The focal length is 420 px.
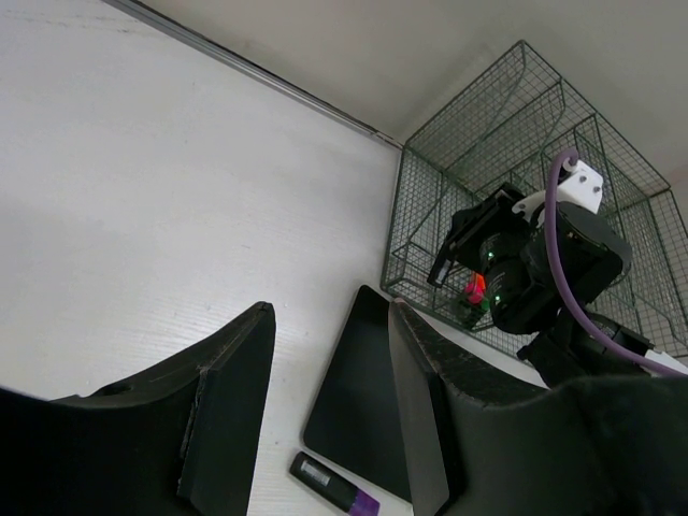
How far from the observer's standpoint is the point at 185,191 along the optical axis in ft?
1.559

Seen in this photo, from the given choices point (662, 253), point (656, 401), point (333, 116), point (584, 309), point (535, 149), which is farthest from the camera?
point (662, 253)

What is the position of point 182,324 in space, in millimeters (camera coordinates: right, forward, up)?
(-163, 415, -59)

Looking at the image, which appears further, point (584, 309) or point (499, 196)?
point (499, 196)

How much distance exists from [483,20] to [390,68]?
0.451ft

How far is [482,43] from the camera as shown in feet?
1.902

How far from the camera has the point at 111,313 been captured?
383 millimetres

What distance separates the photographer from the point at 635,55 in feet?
1.921

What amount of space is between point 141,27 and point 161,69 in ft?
0.219

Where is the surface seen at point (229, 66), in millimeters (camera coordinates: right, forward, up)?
(-168, 594, 282)

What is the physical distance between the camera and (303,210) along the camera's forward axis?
0.562 m

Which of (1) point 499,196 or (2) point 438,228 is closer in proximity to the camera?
(1) point 499,196

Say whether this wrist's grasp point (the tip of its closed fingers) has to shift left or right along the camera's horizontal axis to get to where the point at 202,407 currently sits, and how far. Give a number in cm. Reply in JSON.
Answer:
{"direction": "left", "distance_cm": 2.1}

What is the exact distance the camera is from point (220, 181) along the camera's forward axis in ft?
1.664

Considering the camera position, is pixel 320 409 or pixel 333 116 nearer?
pixel 320 409

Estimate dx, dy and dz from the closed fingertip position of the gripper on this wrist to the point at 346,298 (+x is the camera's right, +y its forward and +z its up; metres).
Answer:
(0.005, 0.392, -0.027)

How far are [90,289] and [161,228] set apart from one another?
0.095m

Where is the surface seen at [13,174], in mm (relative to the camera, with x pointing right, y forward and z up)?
(-309, 384, 83)

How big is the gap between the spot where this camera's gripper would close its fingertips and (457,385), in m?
0.080

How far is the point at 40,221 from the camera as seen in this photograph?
38.1 cm

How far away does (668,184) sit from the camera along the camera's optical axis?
0.803 m

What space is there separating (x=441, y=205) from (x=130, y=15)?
0.531m

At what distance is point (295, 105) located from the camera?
637 mm

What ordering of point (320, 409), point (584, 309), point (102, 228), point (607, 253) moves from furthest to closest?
1. point (320, 409)
2. point (102, 228)
3. point (584, 309)
4. point (607, 253)

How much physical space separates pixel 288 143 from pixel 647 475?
60.5cm

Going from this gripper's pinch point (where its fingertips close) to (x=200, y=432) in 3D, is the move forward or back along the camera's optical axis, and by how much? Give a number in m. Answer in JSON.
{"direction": "back", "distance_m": 0.074}

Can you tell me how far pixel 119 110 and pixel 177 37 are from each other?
160 millimetres
